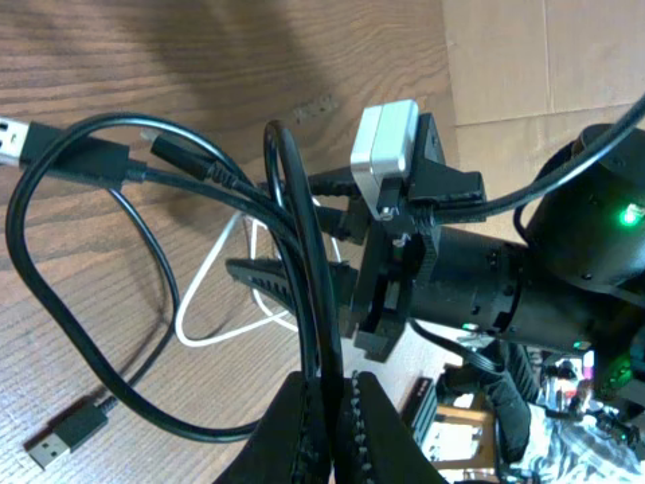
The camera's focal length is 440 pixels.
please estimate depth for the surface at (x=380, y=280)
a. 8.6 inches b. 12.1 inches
a
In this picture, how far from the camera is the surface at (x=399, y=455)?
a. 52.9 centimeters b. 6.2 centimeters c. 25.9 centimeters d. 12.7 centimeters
b
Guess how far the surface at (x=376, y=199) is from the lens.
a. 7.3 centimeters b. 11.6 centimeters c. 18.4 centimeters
c
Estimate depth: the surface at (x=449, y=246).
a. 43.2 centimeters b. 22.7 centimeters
b
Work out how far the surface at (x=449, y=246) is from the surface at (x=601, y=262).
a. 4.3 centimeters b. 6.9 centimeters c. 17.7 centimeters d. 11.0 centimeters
b
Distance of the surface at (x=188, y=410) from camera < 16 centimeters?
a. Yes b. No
b
